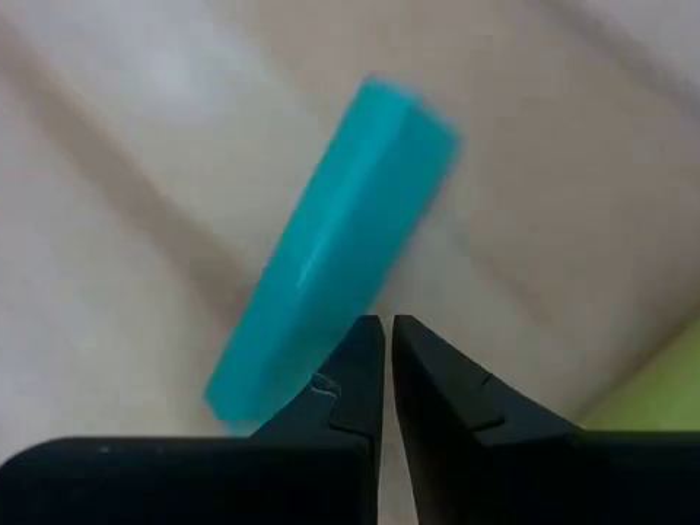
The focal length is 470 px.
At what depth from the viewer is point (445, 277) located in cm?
11.5

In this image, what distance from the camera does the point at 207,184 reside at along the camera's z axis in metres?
0.128

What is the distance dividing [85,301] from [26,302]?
21 mm

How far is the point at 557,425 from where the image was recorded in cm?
6.1

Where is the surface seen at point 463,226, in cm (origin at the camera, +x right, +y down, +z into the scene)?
(2.7, -0.9, 11.4)

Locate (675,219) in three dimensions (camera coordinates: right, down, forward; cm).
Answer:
(7.2, -0.9, 10.3)

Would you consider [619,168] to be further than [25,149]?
No

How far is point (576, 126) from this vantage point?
107mm

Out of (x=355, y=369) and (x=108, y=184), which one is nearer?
(x=355, y=369)

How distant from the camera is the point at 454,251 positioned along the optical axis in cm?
11.4

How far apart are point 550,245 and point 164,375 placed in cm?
10.8

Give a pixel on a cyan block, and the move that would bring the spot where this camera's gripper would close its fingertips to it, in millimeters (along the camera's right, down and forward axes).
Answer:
[323, 255], offset (-16, -19, -9)

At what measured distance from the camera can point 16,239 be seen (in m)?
0.143

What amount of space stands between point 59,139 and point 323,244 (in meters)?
0.095

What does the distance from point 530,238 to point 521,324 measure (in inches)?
0.80

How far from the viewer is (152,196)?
132mm

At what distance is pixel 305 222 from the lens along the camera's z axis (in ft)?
0.329

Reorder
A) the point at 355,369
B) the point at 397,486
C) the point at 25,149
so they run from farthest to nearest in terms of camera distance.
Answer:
the point at 25,149, the point at 397,486, the point at 355,369
